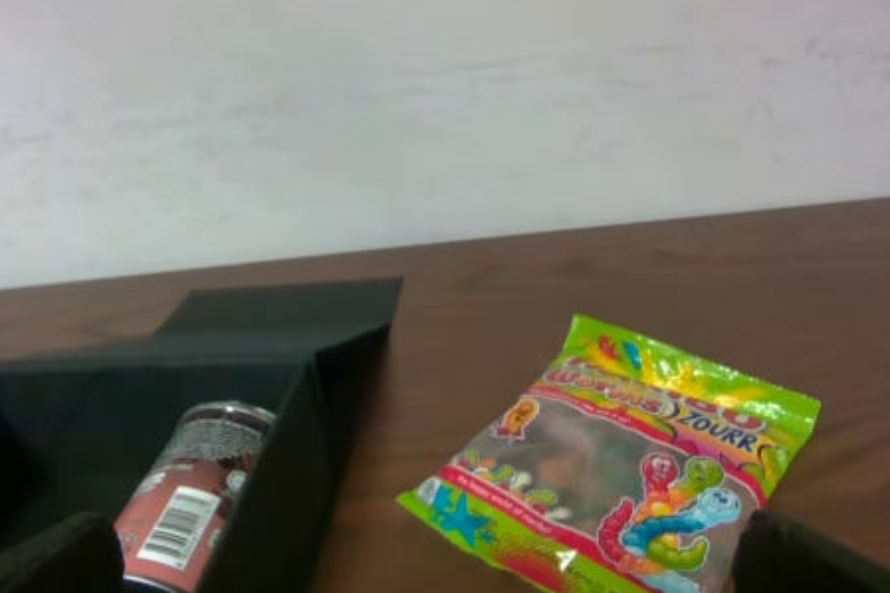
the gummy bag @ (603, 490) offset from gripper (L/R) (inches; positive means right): +3.2
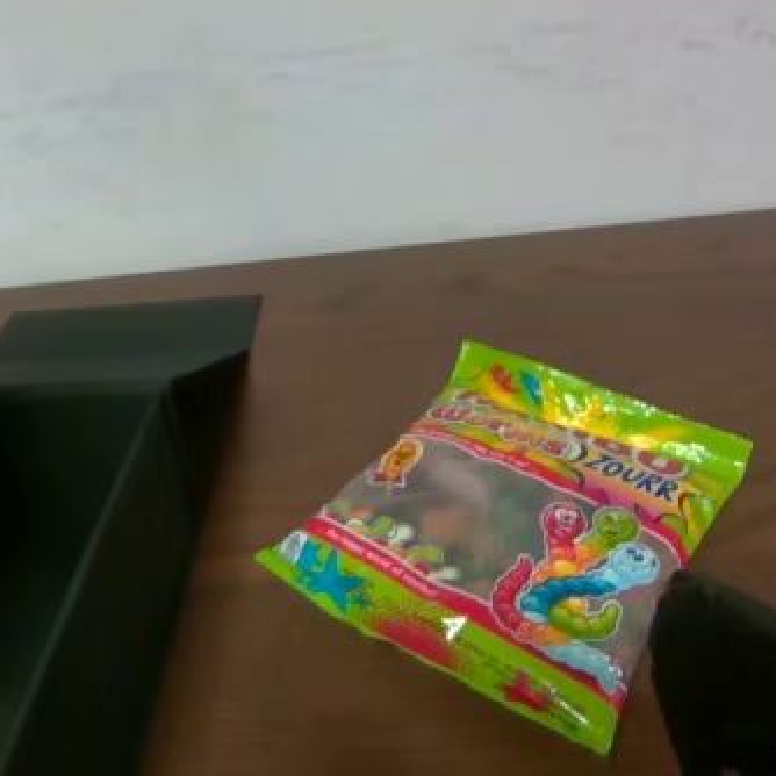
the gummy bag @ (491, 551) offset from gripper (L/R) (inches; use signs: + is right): +3.1
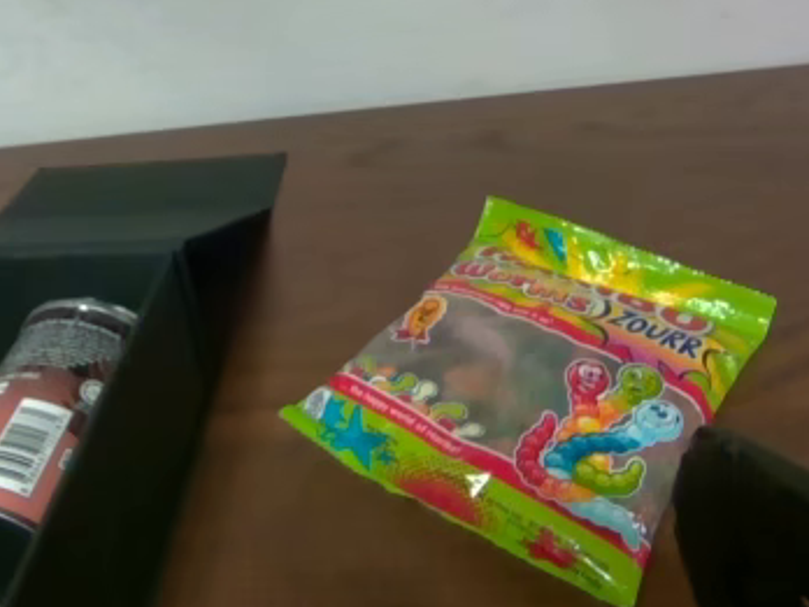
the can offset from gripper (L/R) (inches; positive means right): -4.0
